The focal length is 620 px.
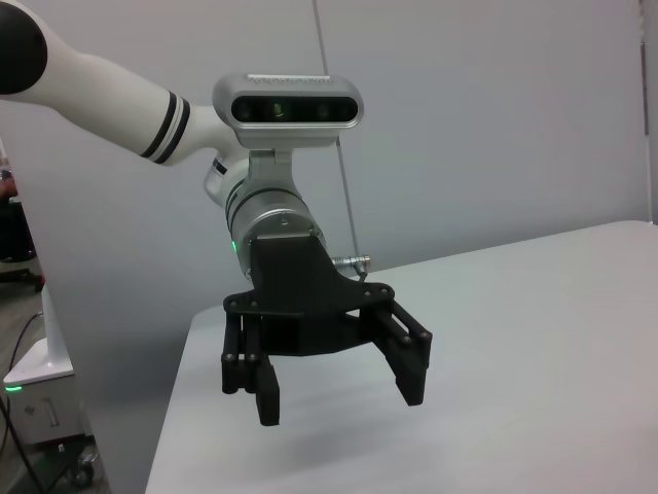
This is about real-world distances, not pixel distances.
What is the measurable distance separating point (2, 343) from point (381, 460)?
2496 millimetres

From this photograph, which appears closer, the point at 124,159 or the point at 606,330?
the point at 606,330

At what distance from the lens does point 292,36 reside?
0.805 m

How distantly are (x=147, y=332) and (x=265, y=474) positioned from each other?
452 mm

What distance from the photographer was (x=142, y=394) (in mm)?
911

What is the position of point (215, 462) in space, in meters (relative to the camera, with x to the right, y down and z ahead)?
(-0.099, 0.176, 0.515)

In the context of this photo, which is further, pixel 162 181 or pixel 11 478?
pixel 11 478

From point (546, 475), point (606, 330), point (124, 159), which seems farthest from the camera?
point (124, 159)

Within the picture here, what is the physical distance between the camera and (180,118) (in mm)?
534

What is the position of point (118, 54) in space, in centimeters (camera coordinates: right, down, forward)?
(-26.9, -24.1, 77.8)

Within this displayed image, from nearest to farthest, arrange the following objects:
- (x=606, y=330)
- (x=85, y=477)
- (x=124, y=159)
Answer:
(x=606, y=330) < (x=124, y=159) < (x=85, y=477)

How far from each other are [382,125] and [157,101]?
40.0 cm

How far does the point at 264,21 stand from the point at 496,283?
0.443 metres

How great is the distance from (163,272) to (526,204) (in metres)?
0.536

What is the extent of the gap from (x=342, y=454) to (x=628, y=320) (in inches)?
13.06

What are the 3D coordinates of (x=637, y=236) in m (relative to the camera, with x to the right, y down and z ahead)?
(0.419, -0.017, 0.872)

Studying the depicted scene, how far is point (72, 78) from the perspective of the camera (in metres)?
0.476

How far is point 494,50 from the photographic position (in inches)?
33.72

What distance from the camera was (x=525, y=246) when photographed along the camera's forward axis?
0.905 metres

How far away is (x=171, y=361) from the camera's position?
0.904m

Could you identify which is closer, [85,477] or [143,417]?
[143,417]

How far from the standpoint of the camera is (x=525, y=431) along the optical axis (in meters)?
0.487

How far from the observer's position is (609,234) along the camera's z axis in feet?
2.942
